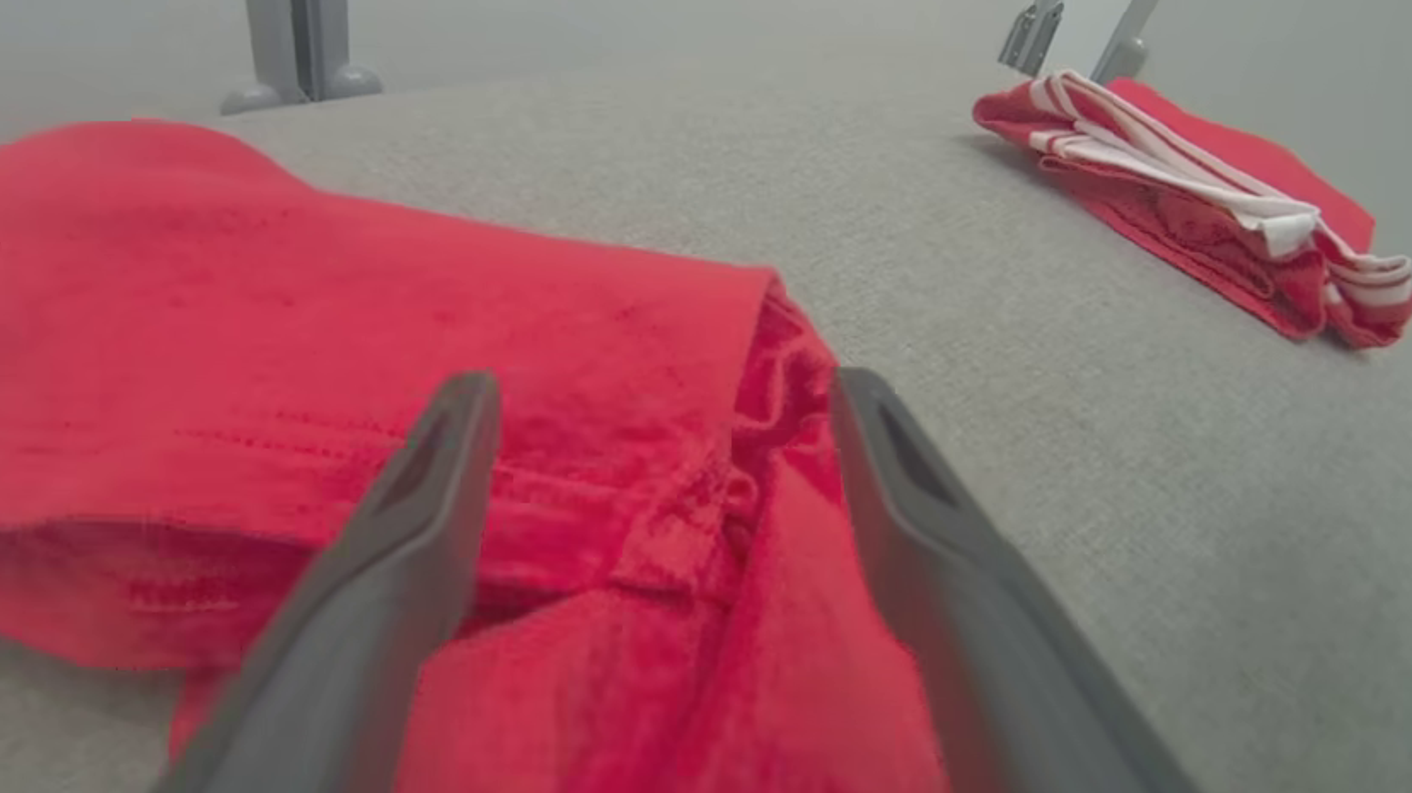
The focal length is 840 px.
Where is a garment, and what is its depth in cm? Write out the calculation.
Pixel: (1203, 190)
Edge pixels: (1027, 82), (1409, 318)
Size in pixels = sqrt((1409 - 1027)**2 + (318 - 82)**2) = 449 px
True size ~ 17.7 cm
Depth = focal length * true size / size in pixels = 840 * 17.7 / 449 = 33.1 cm
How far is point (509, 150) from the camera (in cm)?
32.1
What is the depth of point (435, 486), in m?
0.08
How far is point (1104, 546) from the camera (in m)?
0.22
